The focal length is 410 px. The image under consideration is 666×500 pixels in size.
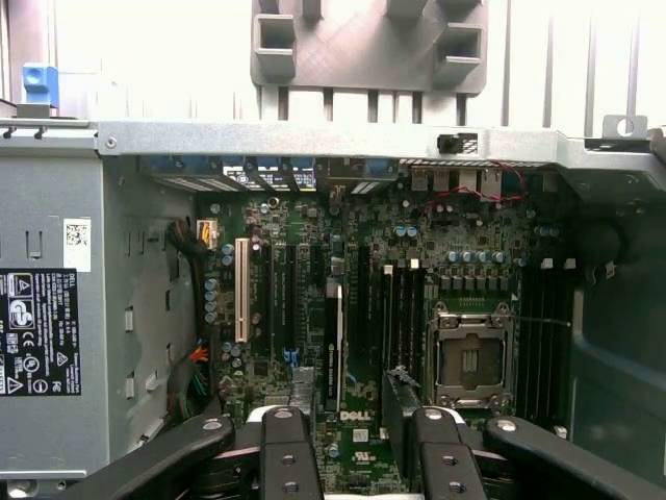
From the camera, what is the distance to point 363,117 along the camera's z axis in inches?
14.34

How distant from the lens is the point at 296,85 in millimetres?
359

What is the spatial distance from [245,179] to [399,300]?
0.544ft

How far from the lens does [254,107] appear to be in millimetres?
359

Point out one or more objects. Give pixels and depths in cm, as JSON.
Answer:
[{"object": "gpu", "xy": [332, 350], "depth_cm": 28.1}, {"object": "green motherboard", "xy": [302, 302], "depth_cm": 35.2}, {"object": "square metal processor socket", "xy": [468, 359], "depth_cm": 35.7}]

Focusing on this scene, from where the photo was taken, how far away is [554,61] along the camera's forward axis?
1.208ft

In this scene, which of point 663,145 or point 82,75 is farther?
point 82,75

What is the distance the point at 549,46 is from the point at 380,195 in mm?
210

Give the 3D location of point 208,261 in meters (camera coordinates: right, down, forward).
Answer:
(-0.105, 0.006, 0.347)

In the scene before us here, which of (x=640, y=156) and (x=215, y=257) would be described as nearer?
(x=640, y=156)

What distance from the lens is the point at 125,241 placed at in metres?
0.224

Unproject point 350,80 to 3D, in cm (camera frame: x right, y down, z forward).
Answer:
(1.6, -15.2, 35.8)

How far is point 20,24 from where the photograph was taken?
0.348 m

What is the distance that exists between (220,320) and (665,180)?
32.0 centimetres

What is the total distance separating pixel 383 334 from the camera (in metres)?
0.351

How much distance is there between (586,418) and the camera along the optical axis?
34.2cm

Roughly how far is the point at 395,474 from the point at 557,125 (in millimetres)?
348

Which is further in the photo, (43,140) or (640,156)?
(640,156)
